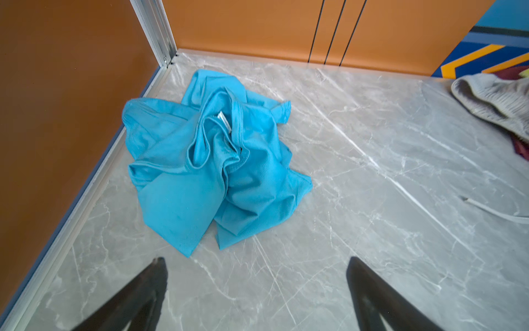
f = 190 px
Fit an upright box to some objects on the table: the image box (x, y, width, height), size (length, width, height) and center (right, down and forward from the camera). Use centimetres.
blue cloth garment: [123, 70, 189, 187], [24.3, 23.6, 9.4], [-6.6, -3.7, 24.5] cm

